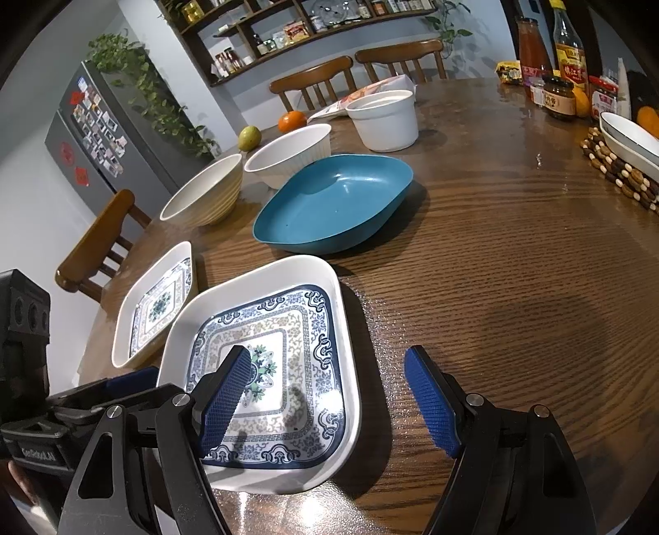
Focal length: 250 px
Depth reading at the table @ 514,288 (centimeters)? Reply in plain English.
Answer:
Roughly 11.9 cm.
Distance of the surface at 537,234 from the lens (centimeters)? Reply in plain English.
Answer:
The camera is 13.0 cm from the surface at 537,234.
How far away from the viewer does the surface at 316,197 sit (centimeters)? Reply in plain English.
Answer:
That's 25.0 cm.
